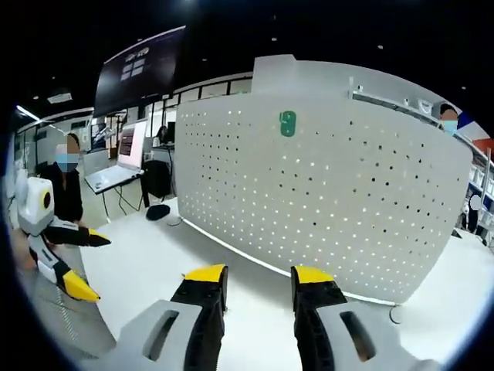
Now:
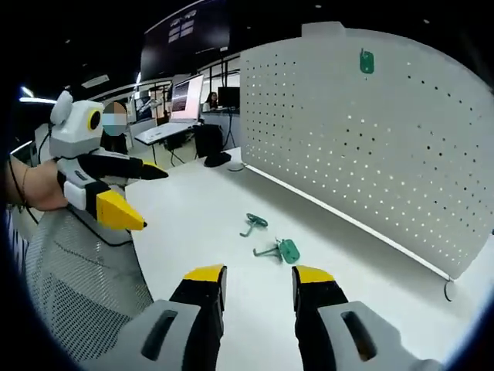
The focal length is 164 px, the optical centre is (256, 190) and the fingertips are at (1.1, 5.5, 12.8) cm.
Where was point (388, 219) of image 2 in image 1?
[329, 264]
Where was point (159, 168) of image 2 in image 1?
[103, 237]
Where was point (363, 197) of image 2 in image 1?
[301, 247]
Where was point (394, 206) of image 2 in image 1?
[333, 252]
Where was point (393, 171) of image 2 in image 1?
[327, 224]
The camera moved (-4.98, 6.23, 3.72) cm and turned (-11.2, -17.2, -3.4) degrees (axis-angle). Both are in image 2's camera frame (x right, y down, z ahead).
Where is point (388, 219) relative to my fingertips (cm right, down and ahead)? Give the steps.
In image 1: (329, 264)
Lens distortion: too large to triangulate
Depth by eye ≈ 23.4 cm
Right of the camera ≈ 25.2 cm
Down from the camera ≈ 5.7 cm
From the fingertips = (right, down, depth) − fingertips = (25.2, 5.7, 23.4) − (1.1, 5.5, 12.8) = (24.1, 0.2, 10.6) cm
Would the fingertips close on that exact spot? no
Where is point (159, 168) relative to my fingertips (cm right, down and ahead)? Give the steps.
In image 1: (103, 237)
Lens distortion: too large to triangulate
Depth by eye ≈ 21.8 cm
Right of the camera ≈ -15.0 cm
Down from the camera ≈ -3.3 cm
From the fingertips = (right, down, depth) − fingertips = (-15.0, -3.3, 21.8) − (1.1, 5.5, 12.8) = (-16.1, -8.8, 9.0) cm
Would the fingertips close on that exact spot? no
